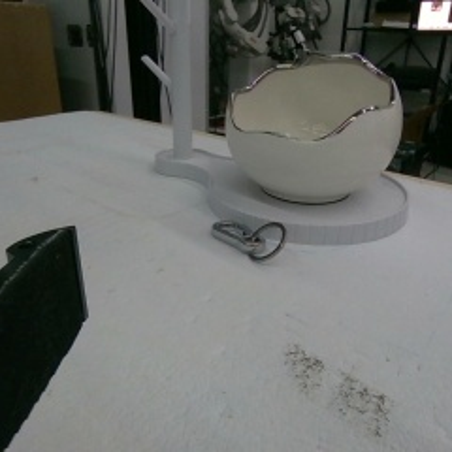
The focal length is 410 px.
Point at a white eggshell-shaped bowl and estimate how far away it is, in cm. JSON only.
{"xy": [315, 117], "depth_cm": 36.3}
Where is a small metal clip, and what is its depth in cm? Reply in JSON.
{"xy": [232, 232], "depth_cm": 30.0}
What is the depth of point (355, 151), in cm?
27.5
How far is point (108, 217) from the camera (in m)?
0.326
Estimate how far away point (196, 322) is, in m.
0.210
